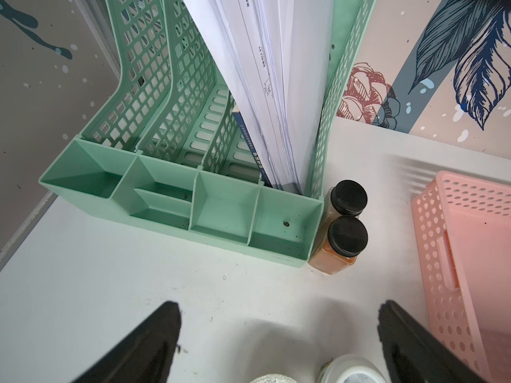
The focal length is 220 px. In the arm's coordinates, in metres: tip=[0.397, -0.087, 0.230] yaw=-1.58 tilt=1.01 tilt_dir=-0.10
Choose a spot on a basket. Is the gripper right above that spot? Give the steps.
Basket: at (504, 318)
Spot straight below the gripper: (256, 318)
Error right in the image ≈ 0.365 m
Error up in the image ≈ 0.000 m
Image right, in the arm's axes = (cos(yaw), sin(yaw)) = (cos(-1.58), sin(-1.58)) = (-0.009, -1.000)
Image up, in the arm's axes = (-sin(yaw), cos(yaw)) = (1.000, -0.009)
Move = error right × image right + error up × image up = 0.365 × (-0.009, -1.000) + 0.000 × (1.000, -0.009) = (-0.003, -0.365) m
New position = tip + move = (0.397, -0.087) + (-0.003, -0.365) = (0.394, -0.452) m
Length of the move = √((-0.003)² + (-0.365)²) = 0.365 m
Lined up (within 0.02 m)? 0.365 ≥ 0.02, so no
